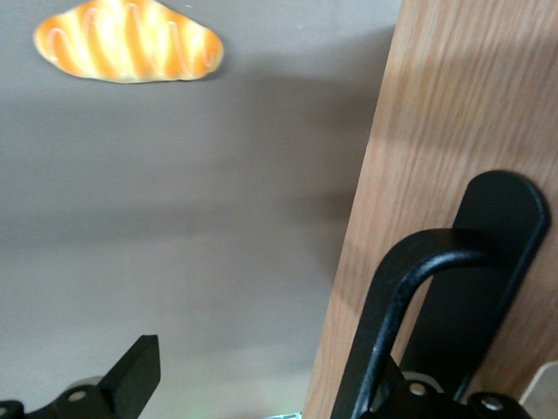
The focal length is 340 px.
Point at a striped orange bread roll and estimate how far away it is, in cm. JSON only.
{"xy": [129, 42], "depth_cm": 25.0}
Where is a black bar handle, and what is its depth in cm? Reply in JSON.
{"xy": [410, 297], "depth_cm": 10.5}
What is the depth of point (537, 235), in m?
0.10
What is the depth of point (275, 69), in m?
0.31
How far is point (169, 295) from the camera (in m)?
0.39
